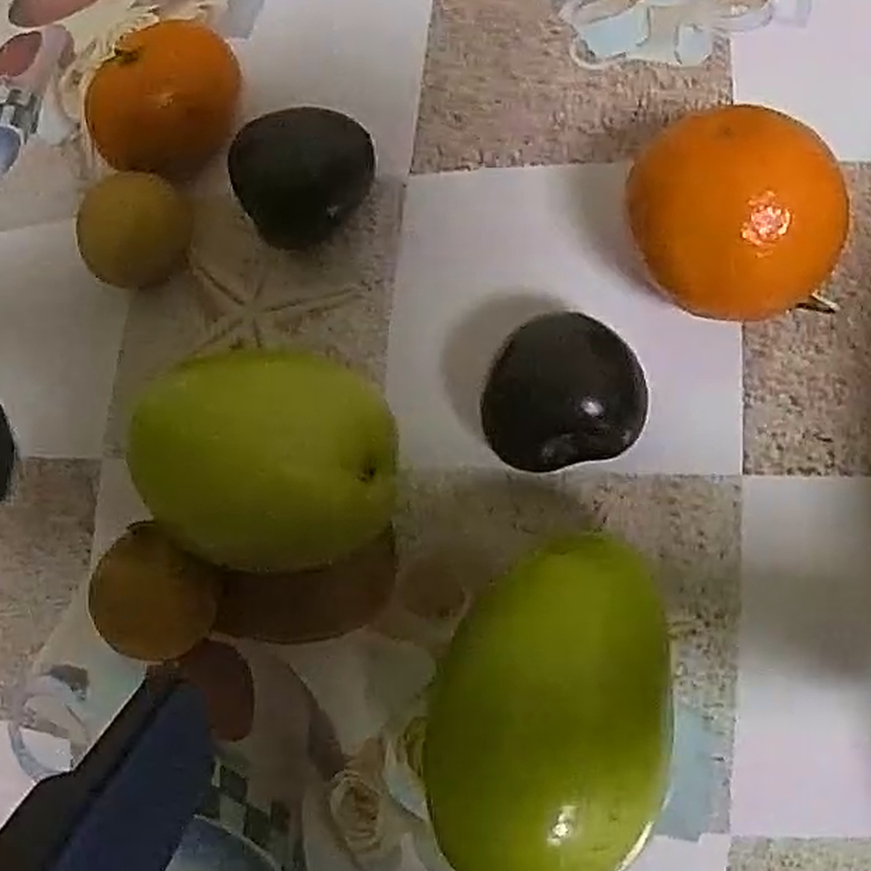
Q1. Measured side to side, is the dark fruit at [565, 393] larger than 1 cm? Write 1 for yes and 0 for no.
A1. 1

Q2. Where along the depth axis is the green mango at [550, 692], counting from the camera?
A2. It's 0.114 m away.

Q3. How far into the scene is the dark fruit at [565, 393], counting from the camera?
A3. Depth: 0.134 m.

